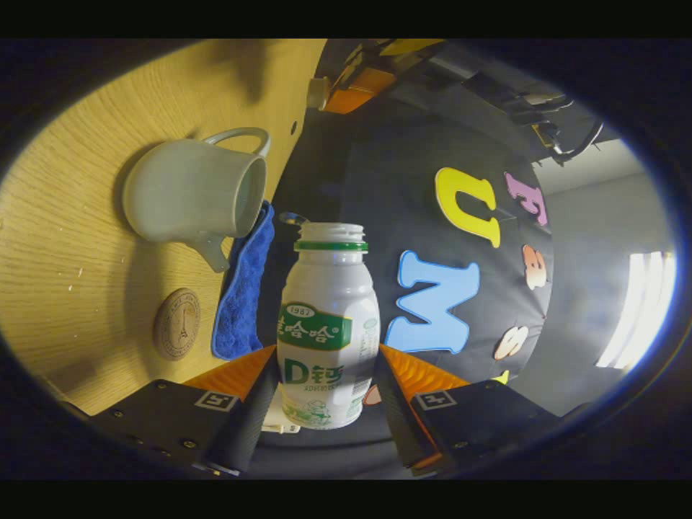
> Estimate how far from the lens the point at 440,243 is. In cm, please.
Approximately 54.6 cm
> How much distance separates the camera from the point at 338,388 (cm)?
Approximately 10.3 cm
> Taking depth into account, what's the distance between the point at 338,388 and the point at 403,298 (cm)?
Approximately 46.4 cm
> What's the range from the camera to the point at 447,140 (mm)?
Approximately 511 mm
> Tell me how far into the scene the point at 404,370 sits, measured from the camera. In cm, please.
Approximately 10.3 cm
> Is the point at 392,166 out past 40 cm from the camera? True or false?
True
